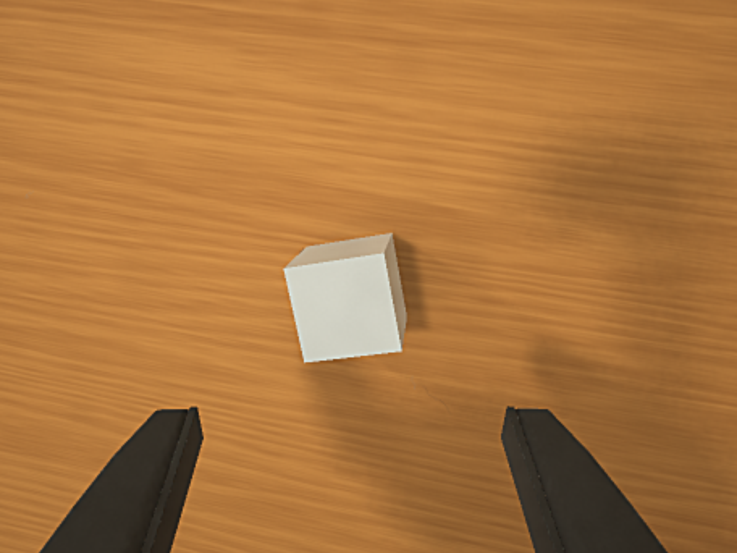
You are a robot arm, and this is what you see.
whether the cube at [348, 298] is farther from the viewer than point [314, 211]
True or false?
false
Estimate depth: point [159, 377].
19.1 centimetres
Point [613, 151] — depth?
15.4 centimetres
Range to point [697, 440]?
17.4 centimetres
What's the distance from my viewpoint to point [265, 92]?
16.0 centimetres
